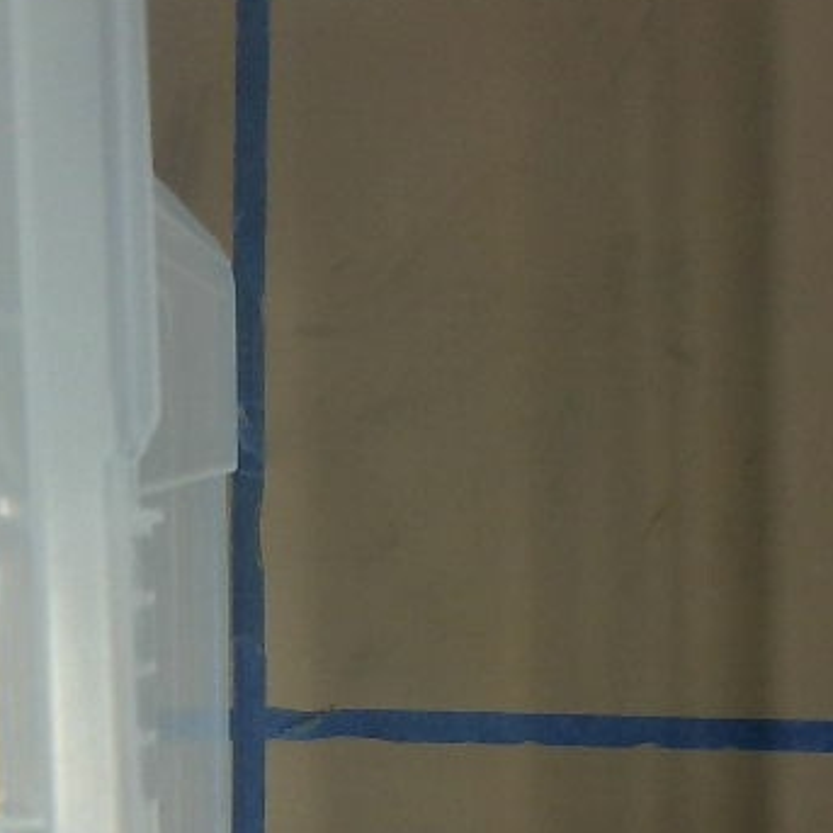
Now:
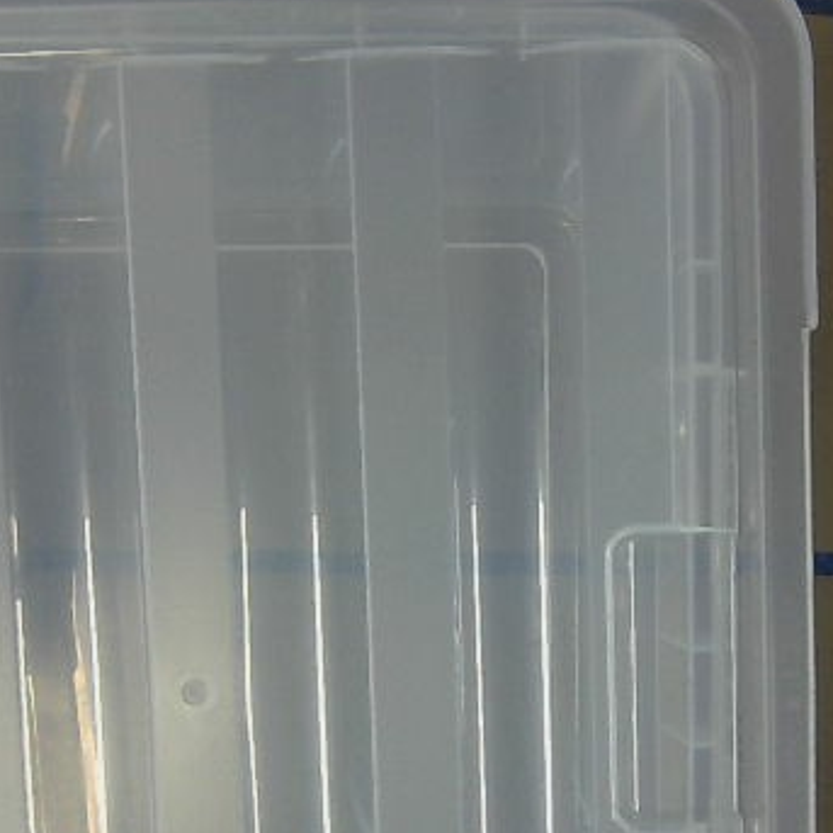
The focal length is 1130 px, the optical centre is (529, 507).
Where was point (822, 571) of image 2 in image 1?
[562, 740]
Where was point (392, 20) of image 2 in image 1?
out of view
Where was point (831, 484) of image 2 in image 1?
[576, 616]
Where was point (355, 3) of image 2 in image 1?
out of view
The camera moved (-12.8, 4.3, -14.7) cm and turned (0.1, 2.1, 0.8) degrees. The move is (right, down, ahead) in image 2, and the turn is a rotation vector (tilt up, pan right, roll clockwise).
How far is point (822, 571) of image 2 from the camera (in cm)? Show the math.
In image 1: (562, 740)
Lens distortion: small
Without the rotation = (562, 740) rotated by (-0.1, -2.1, -0.8) degrees = (524, 742)
Disparity in x = 524 - 822 = -298 px
Pixels from centre = 524 - 529 = -5 px
Depth = (focal length * move right - pixels from centre * move ahead) / disparity = (1130 * (-12.8) - (-5) * (-14.7)) / (-298) = (-14464 - 73.5) / (-298) = -14537.5 / (-298) = 48.8 cm
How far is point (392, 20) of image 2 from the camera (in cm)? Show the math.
In image 1: out of view, so can't triangulate
Depth ~ 31.7 cm
